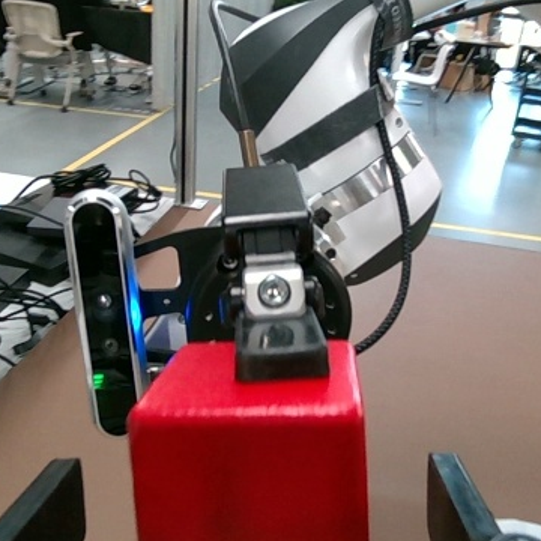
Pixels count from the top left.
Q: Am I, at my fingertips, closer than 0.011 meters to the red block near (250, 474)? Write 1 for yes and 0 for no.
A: 0
